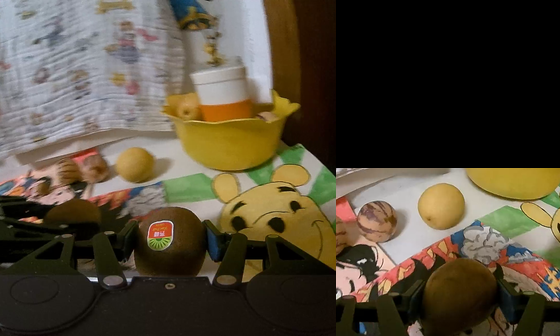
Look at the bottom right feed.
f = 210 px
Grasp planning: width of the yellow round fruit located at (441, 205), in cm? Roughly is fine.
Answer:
6cm
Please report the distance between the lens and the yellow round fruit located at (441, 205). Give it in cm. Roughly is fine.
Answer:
24cm
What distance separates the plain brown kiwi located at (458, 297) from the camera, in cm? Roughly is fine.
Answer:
12cm
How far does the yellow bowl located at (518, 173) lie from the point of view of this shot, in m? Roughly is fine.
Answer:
0.27m
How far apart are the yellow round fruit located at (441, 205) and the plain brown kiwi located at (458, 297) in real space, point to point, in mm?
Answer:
142mm
